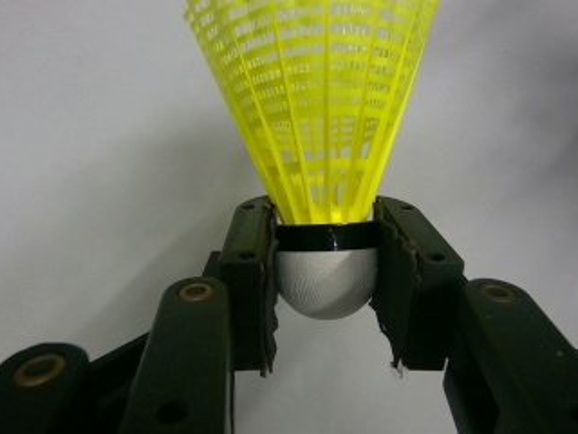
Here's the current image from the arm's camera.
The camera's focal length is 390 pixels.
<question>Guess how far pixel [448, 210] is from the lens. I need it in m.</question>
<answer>I'd estimate 0.176 m.</answer>
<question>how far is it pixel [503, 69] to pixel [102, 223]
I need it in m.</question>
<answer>Around 0.208 m, point to point.</answer>
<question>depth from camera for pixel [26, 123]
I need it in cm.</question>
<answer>The depth is 16.2 cm.</answer>
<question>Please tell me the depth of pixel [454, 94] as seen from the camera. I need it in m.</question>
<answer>Pixel [454, 94] sits about 0.195 m away.</answer>
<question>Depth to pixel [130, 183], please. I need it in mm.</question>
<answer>The depth is 161 mm.</answer>
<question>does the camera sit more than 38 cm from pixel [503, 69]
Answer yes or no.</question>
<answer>no</answer>
